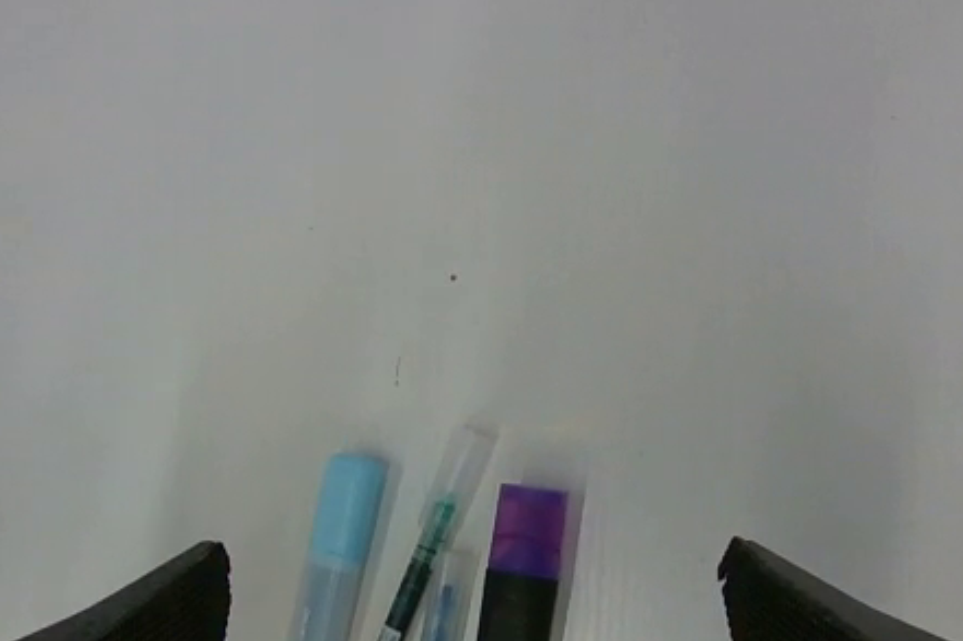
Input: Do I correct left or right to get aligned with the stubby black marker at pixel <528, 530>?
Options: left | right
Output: right
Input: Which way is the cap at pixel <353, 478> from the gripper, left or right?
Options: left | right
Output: left
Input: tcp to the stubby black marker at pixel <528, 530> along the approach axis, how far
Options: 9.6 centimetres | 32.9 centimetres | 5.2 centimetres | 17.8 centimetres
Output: 9.6 centimetres
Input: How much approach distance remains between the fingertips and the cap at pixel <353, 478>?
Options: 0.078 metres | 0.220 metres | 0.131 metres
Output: 0.131 metres
